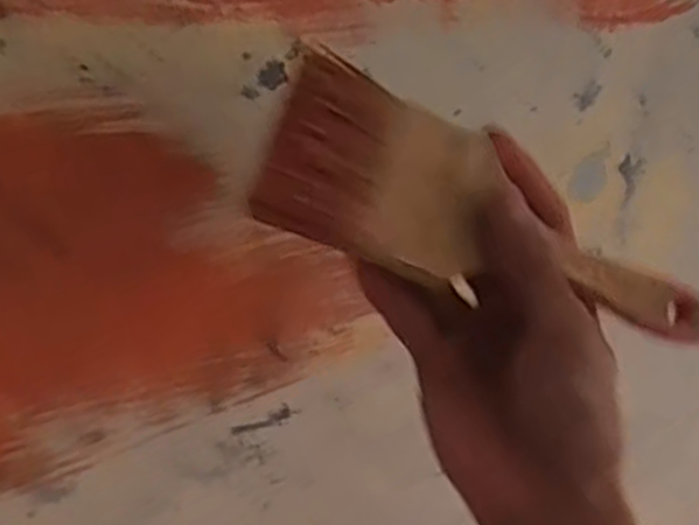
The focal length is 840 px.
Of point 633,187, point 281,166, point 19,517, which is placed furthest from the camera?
point 633,187

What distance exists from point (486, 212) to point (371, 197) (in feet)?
0.142

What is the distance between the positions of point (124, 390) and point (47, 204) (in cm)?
9.3

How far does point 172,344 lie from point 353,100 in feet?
0.501

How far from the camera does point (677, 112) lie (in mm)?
490

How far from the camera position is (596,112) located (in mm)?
463

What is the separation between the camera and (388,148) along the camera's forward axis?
0.997 feet

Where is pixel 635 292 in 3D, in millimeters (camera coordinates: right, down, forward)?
(113, 12, 330)

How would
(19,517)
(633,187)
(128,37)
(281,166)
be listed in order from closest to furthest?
(281,166), (128,37), (19,517), (633,187)

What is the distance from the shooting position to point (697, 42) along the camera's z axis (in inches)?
19.00

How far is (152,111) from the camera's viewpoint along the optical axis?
348mm

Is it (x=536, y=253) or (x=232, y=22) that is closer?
(x=536, y=253)

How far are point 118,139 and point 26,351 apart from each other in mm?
99

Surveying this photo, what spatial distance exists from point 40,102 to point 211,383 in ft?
0.494

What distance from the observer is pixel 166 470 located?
406 millimetres

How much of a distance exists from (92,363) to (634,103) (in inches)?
12.57

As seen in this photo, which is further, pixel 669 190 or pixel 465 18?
pixel 669 190

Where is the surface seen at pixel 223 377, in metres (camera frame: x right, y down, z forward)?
(-0.060, 0.055, 0.406)

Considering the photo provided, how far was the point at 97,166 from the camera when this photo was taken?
347 millimetres

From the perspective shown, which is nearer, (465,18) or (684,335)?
(684,335)

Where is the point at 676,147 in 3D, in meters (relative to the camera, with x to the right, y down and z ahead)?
(0.194, -0.068, 0.495)

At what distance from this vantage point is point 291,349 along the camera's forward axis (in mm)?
419

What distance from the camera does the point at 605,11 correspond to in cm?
43.9
